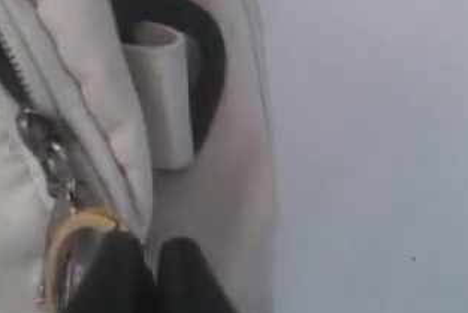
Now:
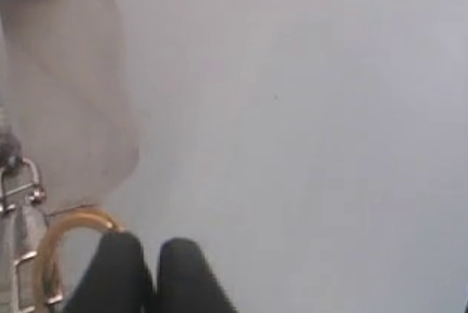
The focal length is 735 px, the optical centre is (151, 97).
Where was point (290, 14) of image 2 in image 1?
[462, 149]
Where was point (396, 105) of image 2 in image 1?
out of view
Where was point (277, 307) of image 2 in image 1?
out of view
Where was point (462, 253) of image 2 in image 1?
out of view
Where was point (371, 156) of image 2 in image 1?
out of view
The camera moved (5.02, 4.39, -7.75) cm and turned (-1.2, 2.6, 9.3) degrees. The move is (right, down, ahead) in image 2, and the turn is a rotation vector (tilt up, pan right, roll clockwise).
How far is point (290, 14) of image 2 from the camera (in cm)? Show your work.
In image 1: (462, 149)
Lens distortion: small
Without the rotation = (462, 149) rotated by (1.2, -2.6, -9.3) degrees = (426, 86)
Shift in x = 426 - 290 = 136 px
Pixels from centre = 426 - 151 = 275 px
Depth = (focal length * move right - pixels from centre * move ahead) / shift = (735 * 5.02 - 275 * (-7.75)) / 136 = (3689.7 - (-2131.25)) / 136 = 5820.95 / 136 = 42.8 cm
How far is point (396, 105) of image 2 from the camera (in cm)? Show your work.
In image 1: out of view, so can't triangulate
Estimated depth ~ 46.3 cm
